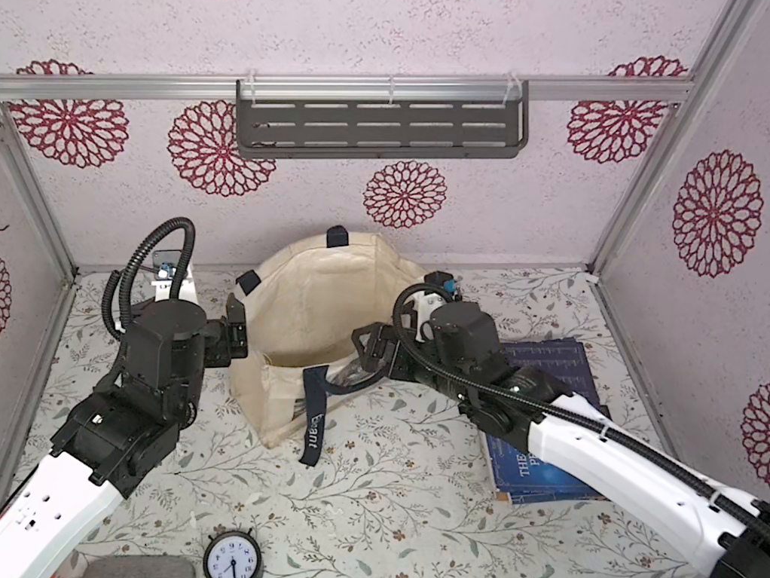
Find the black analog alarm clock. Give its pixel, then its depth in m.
(232, 559), 0.817 m
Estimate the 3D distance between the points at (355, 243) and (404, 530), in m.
0.475
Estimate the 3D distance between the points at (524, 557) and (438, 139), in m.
0.683
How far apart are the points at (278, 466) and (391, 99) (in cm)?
64.9
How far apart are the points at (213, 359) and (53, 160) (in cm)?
67.0
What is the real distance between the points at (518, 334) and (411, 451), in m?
0.358
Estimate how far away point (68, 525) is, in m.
0.444
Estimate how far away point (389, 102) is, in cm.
95.2
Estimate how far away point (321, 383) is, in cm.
79.5
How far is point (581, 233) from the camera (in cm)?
121.9
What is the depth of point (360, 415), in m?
1.005
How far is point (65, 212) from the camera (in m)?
1.156
